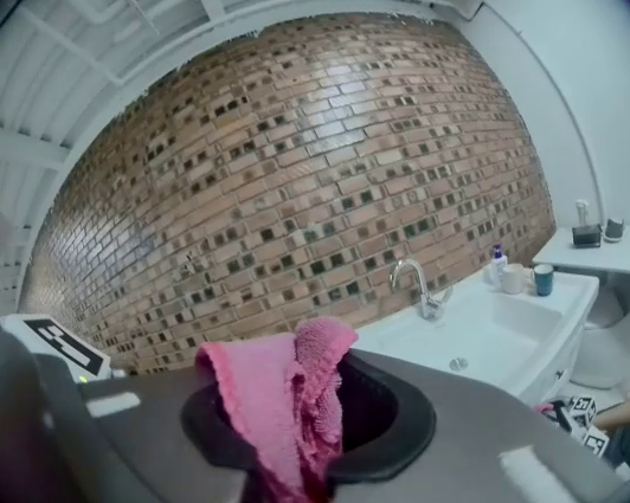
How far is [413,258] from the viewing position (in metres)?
0.669

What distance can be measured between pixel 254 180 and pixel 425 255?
740 mm

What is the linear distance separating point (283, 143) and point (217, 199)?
1.110ft

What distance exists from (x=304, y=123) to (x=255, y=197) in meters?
0.357

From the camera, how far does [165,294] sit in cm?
65.9

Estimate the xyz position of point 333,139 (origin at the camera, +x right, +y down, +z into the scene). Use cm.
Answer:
(7.3, -44.0, 64.2)

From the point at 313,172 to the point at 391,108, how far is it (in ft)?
1.553

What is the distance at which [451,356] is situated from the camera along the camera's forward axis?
16.62 inches

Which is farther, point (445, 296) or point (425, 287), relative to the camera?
point (425, 287)

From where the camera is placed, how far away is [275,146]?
25.12 inches

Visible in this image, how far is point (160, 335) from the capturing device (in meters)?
0.668

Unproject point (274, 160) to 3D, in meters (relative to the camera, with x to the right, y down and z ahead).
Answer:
(-0.154, -0.351, 0.641)

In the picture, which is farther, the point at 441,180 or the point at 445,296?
the point at 441,180

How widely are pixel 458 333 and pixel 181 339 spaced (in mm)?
1148

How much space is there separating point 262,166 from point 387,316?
776 mm

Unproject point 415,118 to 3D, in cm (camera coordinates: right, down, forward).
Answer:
(44.4, -59.3, 64.5)

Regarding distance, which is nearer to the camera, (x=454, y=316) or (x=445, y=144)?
(x=454, y=316)

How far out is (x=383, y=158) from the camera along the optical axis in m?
0.650

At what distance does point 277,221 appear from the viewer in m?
0.653

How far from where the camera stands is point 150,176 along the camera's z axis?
62.7cm

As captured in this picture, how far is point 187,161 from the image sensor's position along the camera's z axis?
630 millimetres
